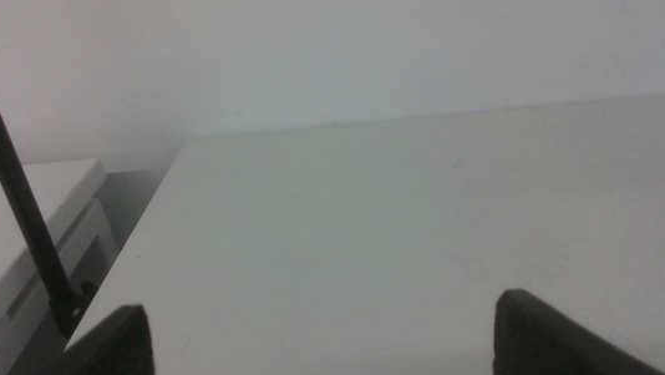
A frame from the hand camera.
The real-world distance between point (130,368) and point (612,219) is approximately 15.7 inches.
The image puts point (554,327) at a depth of 3.9 inches.
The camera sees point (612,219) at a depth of 16.6 inches.
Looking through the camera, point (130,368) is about 4.1 inches away.
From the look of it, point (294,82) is 24.2 inches from the camera.
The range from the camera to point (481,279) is 14.8 inches.
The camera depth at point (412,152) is 22.0 inches.
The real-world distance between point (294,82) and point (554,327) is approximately 21.2 inches.
